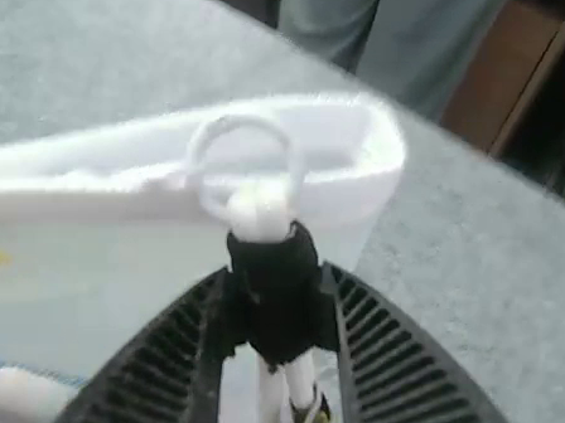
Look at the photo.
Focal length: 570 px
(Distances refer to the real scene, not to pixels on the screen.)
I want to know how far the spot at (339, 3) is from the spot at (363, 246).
23 inches
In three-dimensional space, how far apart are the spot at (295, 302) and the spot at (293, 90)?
15 inches
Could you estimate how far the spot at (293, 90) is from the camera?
20 inches
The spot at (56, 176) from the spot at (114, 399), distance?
2 inches
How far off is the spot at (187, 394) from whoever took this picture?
4 inches
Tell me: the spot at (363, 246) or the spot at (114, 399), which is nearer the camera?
the spot at (114, 399)
